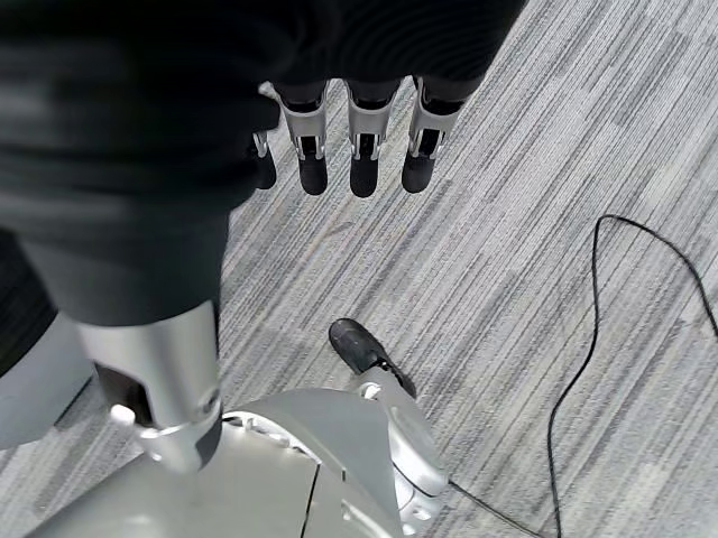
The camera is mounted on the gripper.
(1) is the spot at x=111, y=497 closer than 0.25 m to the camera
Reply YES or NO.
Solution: YES
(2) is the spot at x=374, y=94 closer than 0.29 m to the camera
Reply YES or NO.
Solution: YES
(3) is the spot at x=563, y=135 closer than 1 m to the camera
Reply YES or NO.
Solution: YES
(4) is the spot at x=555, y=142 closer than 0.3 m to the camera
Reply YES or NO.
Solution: NO
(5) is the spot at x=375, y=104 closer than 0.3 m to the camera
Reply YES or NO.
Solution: YES
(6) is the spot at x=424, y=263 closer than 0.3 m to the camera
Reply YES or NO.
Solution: NO
